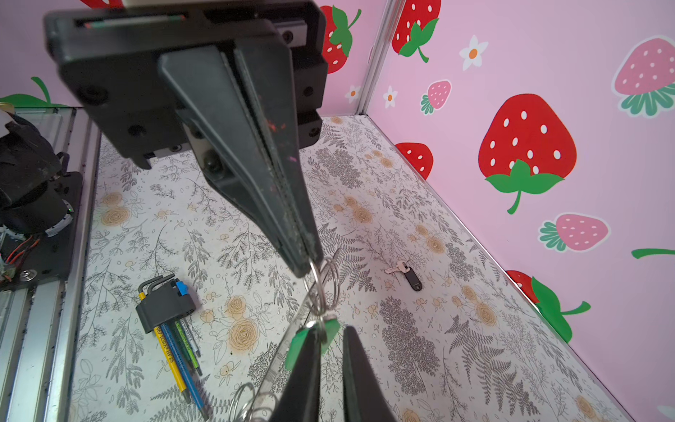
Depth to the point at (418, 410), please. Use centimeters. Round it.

The point at (418, 410) sits about 34 cm away.

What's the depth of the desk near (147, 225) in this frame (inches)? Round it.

About 16 in.

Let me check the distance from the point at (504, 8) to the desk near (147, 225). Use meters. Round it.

Best guess: 0.77 m.

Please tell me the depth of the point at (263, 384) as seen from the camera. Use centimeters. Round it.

The depth is 31 cm.

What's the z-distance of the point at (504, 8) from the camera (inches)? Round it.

It's 19 in away.

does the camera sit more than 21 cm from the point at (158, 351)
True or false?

true

